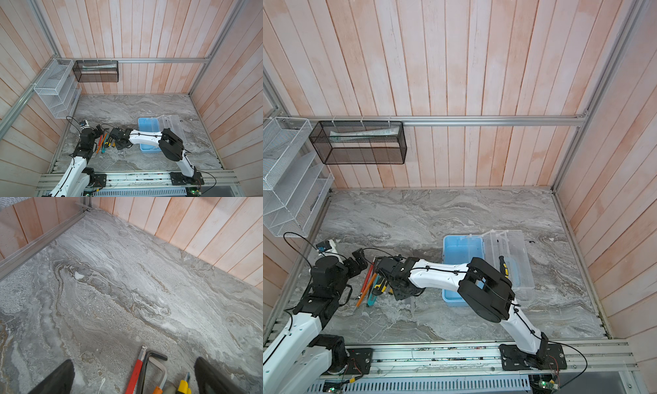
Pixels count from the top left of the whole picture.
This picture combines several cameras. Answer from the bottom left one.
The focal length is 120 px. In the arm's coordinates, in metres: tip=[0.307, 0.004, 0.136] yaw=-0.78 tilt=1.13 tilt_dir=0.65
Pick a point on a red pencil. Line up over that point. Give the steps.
Red pencil: at (133, 379)
Spot straight below the gripper: (108, 380)
Gap right in the picture ≈ 0.038 m
Gap up in the picture ≈ 0.001 m
Picture right, in the arm's axes = (cos(yaw), sin(yaw)) = (cos(-0.78), sin(-0.78)) = (0.711, -0.703)
Picture up, in the arm's axes = (-sin(yaw), cos(yaw)) = (0.703, 0.711)
Move = gap right · picture right + gap up · picture up = 0.038 · (0.711, -0.703) + 0.001 · (0.703, 0.711) = (0.028, -0.026) m
Goal = tip + move = (0.307, 0.004) + (0.028, -0.026) = (0.335, -0.022) m
Distance to move = √(0.028² + (-0.026)²) = 0.038 m
Lined up before the move (within 0.02 m)? 0.038 ≥ 0.02, so no
